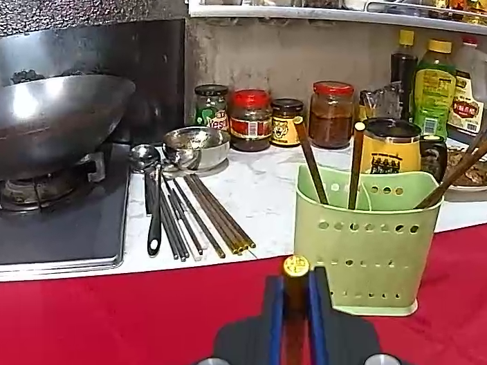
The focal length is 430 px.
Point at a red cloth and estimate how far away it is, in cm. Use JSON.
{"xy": [29, 362], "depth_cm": 32.0}
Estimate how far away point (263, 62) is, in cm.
85.1
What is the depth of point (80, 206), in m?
0.582
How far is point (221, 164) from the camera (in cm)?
78.5
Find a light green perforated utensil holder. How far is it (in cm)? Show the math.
Pixel: (368, 248)
Edges: (294, 236), (429, 246)
Span in the image = √((429 − 294)² + (246 − 236)²) = 135 px
Actual span ≈ 13.1 cm
Depth = focal length × actual span ÷ span in the image = 430 × 13.1 ÷ 135 = 41.7 cm
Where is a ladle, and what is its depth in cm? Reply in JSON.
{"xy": [154, 230], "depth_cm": 55.4}
